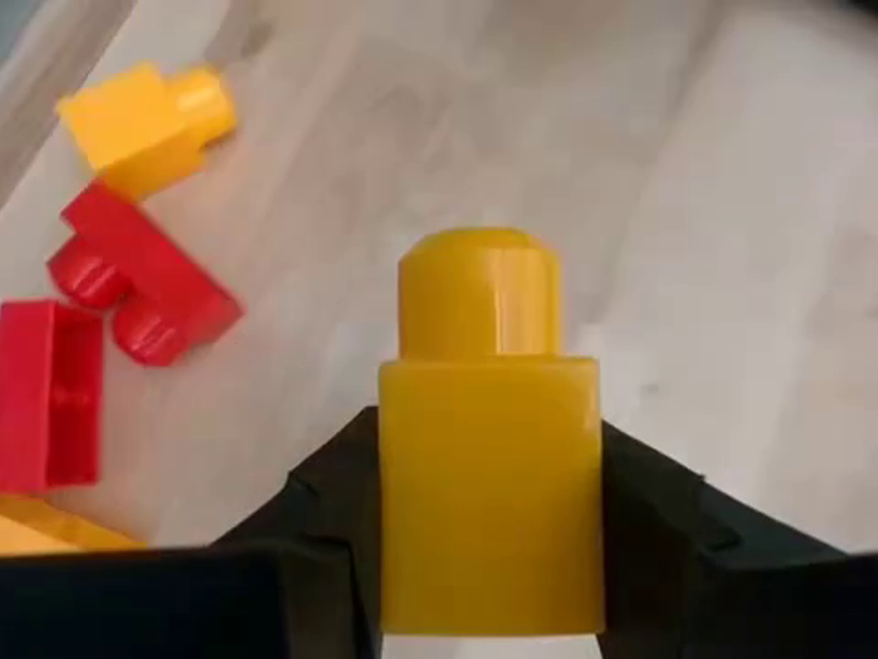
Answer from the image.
- Which of the yellow-orange block @ (145, 118) or the red block @ (28, 356) would a wiper moving downward from the image's top border reach sooner? Answer in JSON.
- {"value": "the yellow-orange block"}
- If you covered the right half of this photo with your hand, would most of the yellow-orange block @ (145, 118) still be visible? Answer in JSON.
- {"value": "yes"}
